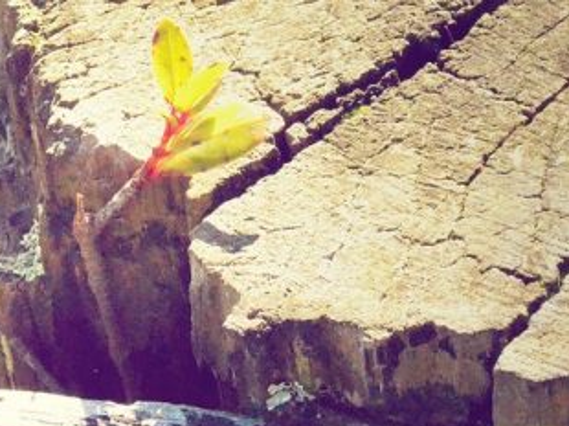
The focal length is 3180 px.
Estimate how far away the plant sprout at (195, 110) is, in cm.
76.5
